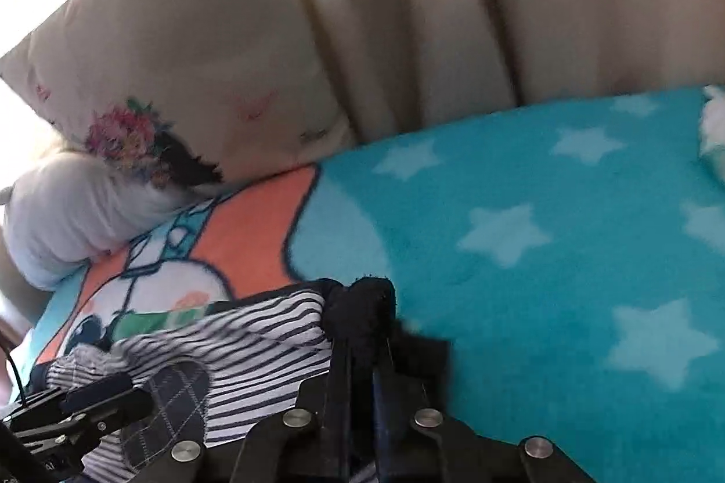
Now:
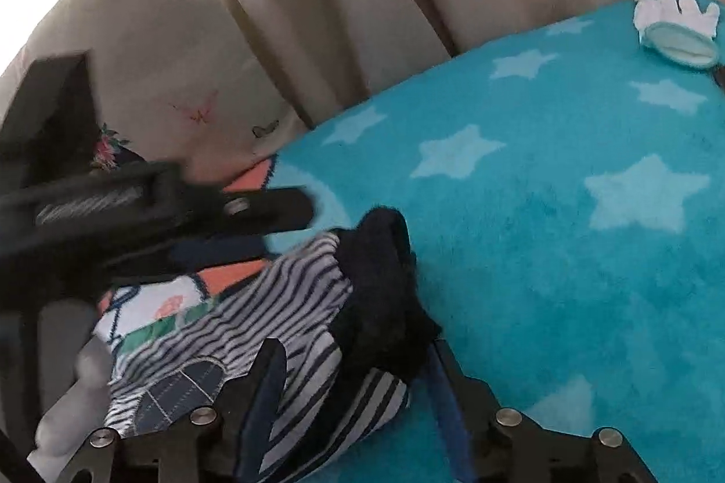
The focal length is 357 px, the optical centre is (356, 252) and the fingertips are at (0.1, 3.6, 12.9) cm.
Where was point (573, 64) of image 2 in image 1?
[634, 161]
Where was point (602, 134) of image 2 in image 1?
[643, 260]
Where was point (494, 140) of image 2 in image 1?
[542, 231]
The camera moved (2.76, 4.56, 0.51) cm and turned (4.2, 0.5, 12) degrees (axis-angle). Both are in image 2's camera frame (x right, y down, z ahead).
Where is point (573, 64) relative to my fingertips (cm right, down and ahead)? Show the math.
Same point in image 1: (634, 161)
Lens distortion: too large to triangulate
Depth by eye ≈ 20.6 cm
Right of the camera ≈ 16.5 cm
Down from the camera ≈ -14.2 cm
Offset = (right, down, depth) - fingertips = (16.5, -14.2, 20.6) - (0.1, 3.6, 12.9) = (16.4, -17.8, 7.7) cm
Between the fingers? no
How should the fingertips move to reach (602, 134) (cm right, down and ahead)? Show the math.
Same point in image 1: (643, 260)
Lens distortion: too large to triangulate
Depth by eye ≈ 15.2 cm
Right of the camera ≈ 13.3 cm
Down from the camera ≈ -6.4 cm
Offset = (right, down, depth) - fingertips = (13.3, -6.4, 15.2) - (0.1, 3.6, 12.9) = (13.2, -10.0, 2.3) cm
Between the fingers? no
